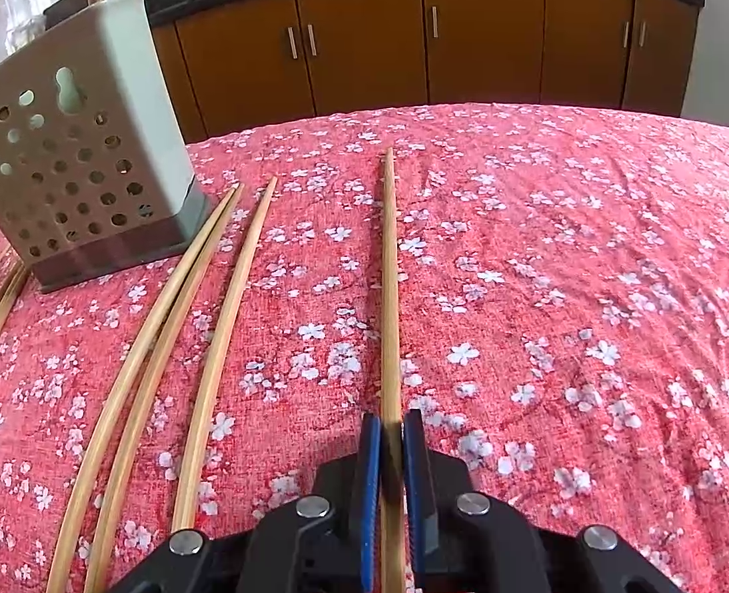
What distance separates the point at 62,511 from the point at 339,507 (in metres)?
0.131

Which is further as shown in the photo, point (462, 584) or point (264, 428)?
point (264, 428)

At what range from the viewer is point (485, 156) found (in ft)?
0.825

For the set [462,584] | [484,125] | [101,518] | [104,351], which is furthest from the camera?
[484,125]

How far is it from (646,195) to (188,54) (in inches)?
52.35

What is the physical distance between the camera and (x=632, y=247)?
0.584 ft

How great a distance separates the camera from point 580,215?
0.659ft

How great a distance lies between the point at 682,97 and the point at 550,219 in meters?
1.843

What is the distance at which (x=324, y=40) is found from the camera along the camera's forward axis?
110.3cm

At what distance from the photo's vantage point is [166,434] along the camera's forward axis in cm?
13.7

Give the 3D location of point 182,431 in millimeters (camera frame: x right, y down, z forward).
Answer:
(-69, 49, 138)

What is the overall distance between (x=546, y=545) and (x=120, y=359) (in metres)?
0.183

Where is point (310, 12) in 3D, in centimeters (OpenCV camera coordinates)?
(-17.9, -86.6, 103.1)

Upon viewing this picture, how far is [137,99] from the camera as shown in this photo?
0.156 meters

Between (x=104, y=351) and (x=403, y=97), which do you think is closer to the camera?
(x=104, y=351)

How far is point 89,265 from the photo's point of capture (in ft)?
0.694

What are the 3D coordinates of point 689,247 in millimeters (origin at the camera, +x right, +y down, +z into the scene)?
(178, -31, 175)

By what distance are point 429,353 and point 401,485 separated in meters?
0.053

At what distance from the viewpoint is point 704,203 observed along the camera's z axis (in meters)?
0.205

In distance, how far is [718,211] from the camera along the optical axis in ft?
0.647

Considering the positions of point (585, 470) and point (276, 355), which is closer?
point (585, 470)

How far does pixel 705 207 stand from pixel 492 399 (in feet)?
0.724

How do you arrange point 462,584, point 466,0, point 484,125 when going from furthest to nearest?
1. point 466,0
2. point 484,125
3. point 462,584
